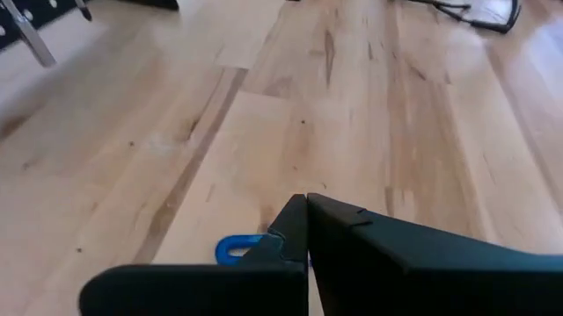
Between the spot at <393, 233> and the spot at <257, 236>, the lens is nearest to the spot at <393, 233>.
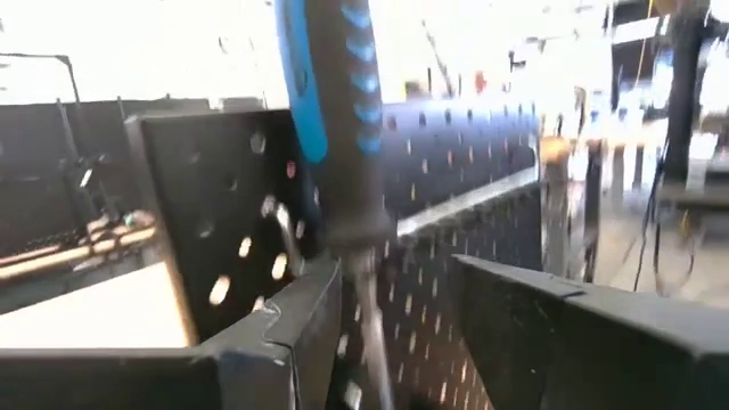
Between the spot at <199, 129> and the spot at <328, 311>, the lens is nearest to the spot at <328, 311>.
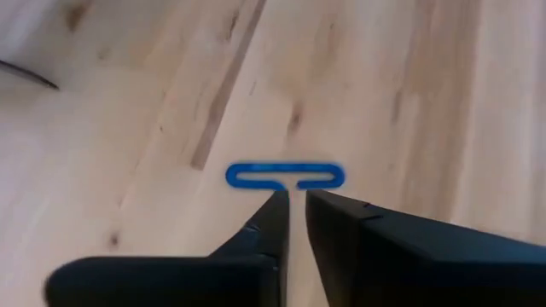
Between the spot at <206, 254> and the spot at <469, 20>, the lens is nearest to the spot at <206, 254>.
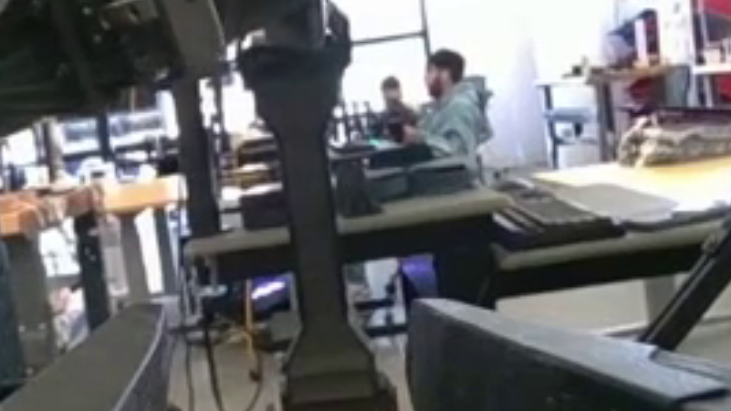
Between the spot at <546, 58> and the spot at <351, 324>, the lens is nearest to the spot at <351, 324>.
